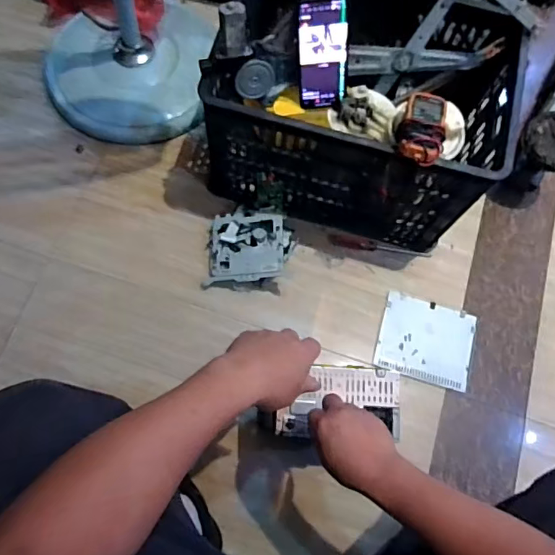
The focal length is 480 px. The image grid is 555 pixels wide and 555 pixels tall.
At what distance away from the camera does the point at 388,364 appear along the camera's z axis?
2.989 feet

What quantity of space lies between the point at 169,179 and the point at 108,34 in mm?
421

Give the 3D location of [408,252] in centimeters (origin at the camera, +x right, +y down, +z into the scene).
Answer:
(26.6, -4.9, 100.6)

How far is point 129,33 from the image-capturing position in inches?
41.19

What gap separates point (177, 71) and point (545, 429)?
105.1 cm

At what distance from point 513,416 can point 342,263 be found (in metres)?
0.427

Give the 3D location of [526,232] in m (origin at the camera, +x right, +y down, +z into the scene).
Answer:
(0.531, -0.095, 1.067)

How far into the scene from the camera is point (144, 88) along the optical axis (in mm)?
1066

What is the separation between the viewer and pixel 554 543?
0.420 meters

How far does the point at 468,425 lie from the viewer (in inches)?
35.11

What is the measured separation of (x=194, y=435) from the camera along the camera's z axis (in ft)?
1.277

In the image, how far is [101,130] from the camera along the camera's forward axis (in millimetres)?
1026

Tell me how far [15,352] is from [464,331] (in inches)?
33.62

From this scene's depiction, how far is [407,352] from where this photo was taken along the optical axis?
0.927m

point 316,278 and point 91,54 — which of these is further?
point 91,54

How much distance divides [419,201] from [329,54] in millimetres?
289

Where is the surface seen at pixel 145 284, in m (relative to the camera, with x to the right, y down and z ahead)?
(-0.261, 0.014, 0.941)

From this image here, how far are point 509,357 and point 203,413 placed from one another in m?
0.748

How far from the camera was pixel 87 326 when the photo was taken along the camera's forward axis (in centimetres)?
90.5

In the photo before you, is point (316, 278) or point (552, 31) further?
point (552, 31)

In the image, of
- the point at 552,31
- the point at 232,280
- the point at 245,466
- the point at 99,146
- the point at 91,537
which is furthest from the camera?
the point at 552,31

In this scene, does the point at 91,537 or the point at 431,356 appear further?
the point at 431,356

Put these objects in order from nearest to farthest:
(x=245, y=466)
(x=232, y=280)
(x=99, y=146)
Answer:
(x=245, y=466)
(x=232, y=280)
(x=99, y=146)
